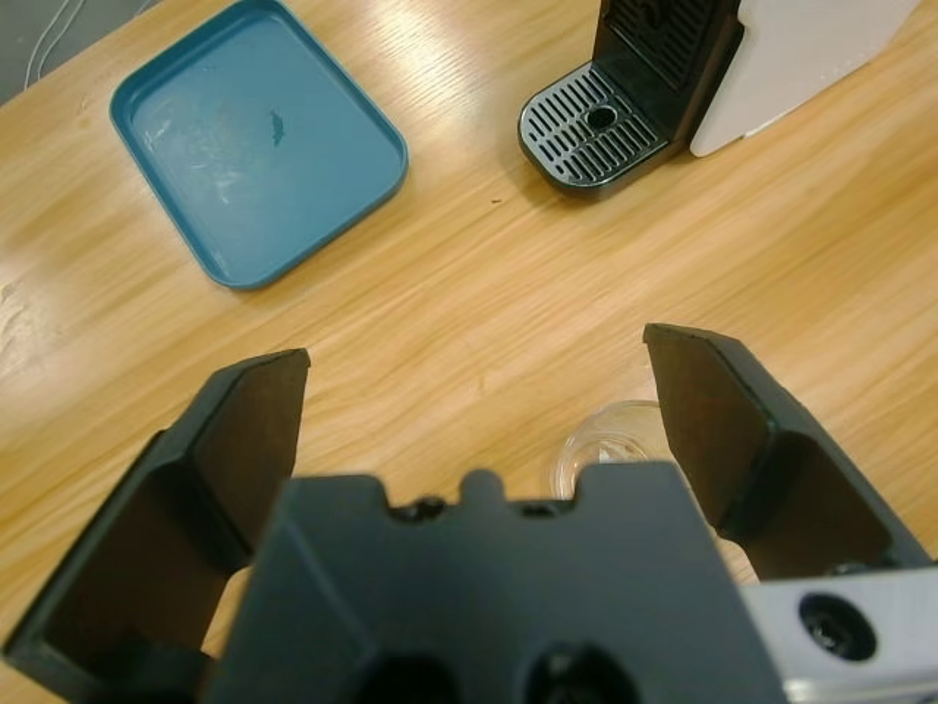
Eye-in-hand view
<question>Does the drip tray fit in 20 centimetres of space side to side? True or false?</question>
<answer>true</answer>
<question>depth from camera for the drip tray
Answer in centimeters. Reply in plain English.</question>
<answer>Along the camera's viewing axis, the drip tray is 28.5 centimetres out.</answer>
